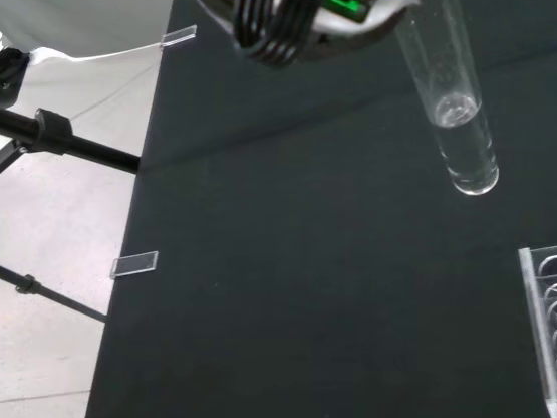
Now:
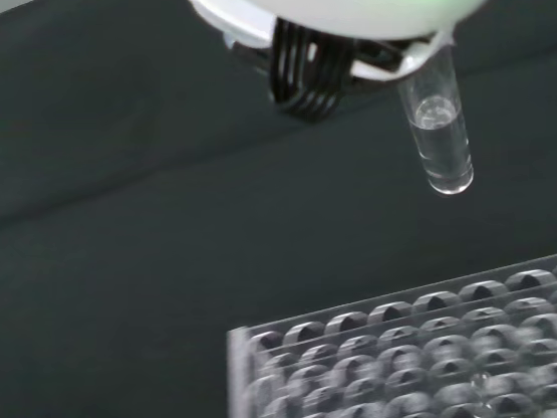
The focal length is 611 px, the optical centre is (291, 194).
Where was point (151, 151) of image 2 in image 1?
[370, 79]
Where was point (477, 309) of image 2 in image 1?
out of view
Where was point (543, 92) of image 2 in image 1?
out of view
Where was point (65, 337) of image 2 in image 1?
[295, 255]
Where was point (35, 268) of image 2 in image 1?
[260, 190]
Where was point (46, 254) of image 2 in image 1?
[270, 177]
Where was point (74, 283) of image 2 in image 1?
[300, 205]
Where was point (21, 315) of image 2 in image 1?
[250, 232]
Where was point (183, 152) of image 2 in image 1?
[406, 80]
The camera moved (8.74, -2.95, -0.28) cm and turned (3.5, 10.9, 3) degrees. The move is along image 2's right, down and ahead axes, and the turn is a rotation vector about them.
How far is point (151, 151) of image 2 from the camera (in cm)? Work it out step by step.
Same point in image 1: (370, 79)
Lens distortion: small
Without the rotation = (370, 79) rotated by (-3.5, -10.9, -3) degrees = (248, 117)
Disparity in x = 248 - 151 = 97 px
Pixels from centre = 248 - 291 = -43 px
Depth = (focal length * move right - pixels from centre * move ahead) / disparity = (611 * 8.74 - (-43) * (-0.28)) / 97 = (5340.14 - 12.04) / 97 = 5328.1 / 97 = 54.9 cm
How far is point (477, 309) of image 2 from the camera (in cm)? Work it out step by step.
Same point in image 1: out of view, so can't triangulate
Depth by eye ~ 35.0 cm
